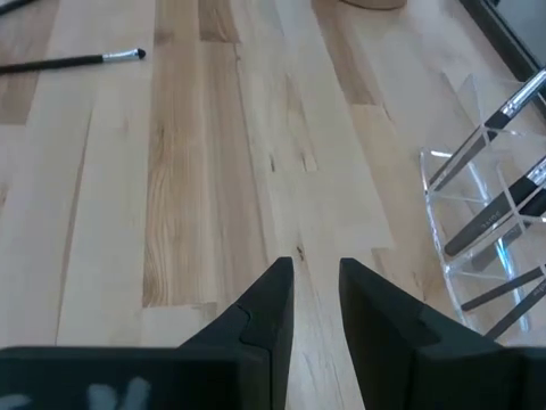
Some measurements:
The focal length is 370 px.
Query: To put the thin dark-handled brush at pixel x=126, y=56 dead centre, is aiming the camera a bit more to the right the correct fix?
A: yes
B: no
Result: B
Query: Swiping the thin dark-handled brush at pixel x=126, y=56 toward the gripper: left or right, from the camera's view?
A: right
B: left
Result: A
